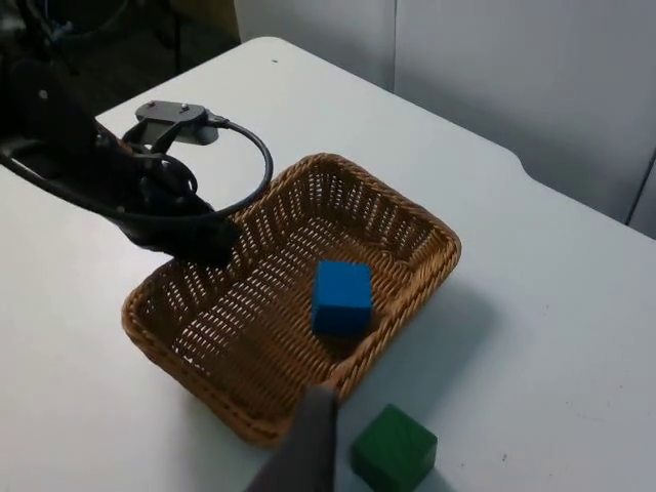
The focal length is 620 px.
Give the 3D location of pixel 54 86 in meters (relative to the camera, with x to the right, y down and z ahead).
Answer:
(-0.171, -0.111, 0.396)

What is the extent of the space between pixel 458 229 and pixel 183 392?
1.174 ft

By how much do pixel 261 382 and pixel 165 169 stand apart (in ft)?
0.726

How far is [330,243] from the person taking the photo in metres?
0.710

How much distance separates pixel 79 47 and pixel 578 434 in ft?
8.692

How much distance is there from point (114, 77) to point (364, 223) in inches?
81.75

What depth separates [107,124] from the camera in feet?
2.943

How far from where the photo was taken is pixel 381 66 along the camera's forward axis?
0.992 m

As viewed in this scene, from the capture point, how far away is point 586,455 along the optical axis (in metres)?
0.536

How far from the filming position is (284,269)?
684 mm

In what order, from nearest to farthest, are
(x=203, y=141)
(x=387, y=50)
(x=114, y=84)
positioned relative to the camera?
1. (x=203, y=141)
2. (x=387, y=50)
3. (x=114, y=84)

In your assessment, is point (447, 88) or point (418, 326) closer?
point (418, 326)

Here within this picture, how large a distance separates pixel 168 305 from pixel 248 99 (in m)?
0.428

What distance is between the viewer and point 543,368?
23.45 inches

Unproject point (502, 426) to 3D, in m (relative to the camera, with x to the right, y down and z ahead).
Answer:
(0.156, 0.144, 0.556)

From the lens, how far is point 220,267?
0.582 meters

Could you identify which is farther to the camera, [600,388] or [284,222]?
[284,222]

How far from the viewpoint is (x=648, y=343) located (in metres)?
0.611

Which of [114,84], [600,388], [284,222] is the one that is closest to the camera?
[600,388]

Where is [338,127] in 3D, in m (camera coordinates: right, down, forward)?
(0.017, -0.191, 0.873)

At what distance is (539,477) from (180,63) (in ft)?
7.700

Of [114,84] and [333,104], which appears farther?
[114,84]

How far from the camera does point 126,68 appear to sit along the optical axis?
2.508 meters
